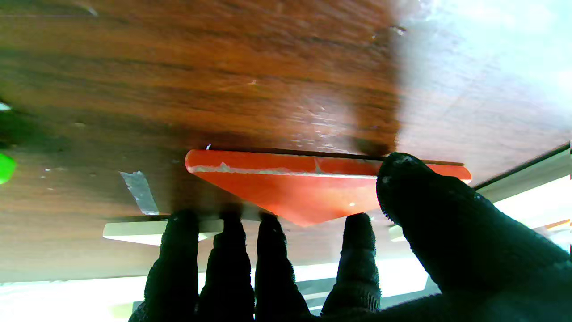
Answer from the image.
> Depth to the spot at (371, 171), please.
Approximately 0.099 meters.
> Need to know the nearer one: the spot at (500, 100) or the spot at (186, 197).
That would be the spot at (500, 100).
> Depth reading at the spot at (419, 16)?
It's roughly 0.051 meters from the lens.
